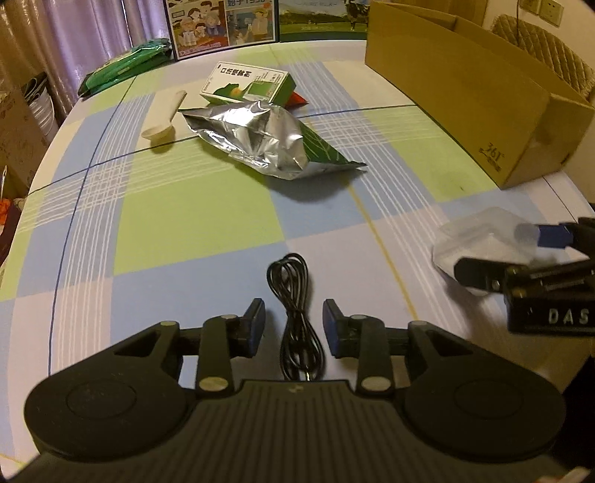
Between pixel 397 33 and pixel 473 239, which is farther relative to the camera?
pixel 397 33

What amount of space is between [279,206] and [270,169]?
0.107 ft

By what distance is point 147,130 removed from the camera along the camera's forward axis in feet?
0.936

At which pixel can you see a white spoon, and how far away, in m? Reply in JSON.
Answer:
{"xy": [176, 104], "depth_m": 0.342}

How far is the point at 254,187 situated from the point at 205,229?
6.0 centimetres

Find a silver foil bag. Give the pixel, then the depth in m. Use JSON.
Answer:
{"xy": [260, 139], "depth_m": 0.240}

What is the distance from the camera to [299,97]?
328 millimetres

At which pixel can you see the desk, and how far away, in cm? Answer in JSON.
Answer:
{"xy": [193, 223], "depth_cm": 22.5}

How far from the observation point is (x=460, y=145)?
292 mm

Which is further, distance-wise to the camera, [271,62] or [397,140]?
[271,62]

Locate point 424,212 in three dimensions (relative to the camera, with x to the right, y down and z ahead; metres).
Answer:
(0.115, -0.023, 0.230)

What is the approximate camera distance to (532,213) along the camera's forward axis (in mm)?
230

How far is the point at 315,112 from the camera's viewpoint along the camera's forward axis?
0.322 meters

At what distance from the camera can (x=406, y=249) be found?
0.680 ft

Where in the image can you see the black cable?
(296, 316)

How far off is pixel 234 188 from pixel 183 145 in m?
0.104

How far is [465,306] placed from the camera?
0.177 metres

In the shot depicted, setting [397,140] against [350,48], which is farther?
[350,48]

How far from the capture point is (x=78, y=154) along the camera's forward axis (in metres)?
0.297

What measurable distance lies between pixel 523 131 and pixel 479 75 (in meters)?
0.078

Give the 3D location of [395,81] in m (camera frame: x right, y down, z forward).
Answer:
(0.156, -0.246, 0.366)
